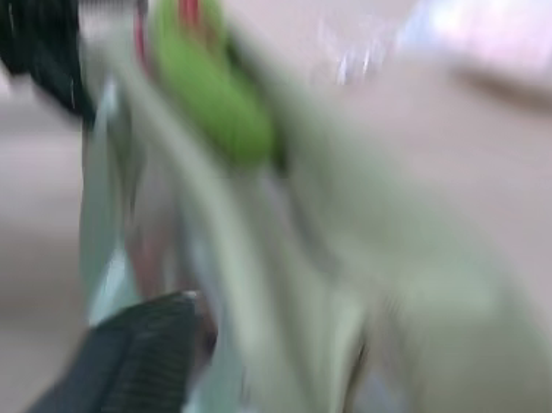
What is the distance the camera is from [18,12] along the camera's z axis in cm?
30.6

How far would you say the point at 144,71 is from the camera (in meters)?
0.206

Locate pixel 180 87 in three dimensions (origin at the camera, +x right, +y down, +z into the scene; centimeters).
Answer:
(-3.1, -3.9, 19.6)

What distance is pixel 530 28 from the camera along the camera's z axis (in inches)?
18.96

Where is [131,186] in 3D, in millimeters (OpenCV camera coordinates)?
(-53, -7, 220)

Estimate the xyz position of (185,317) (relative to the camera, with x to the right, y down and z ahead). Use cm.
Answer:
(-1.5, 1.9, 9.7)

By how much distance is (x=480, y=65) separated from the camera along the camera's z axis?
1.615 ft

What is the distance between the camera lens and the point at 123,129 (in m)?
0.211

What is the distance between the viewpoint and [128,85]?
202mm

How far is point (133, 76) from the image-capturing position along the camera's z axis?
8.04 inches

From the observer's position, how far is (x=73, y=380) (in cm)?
7.1

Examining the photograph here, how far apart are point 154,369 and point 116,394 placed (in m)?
0.011

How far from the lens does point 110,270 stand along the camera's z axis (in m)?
0.244
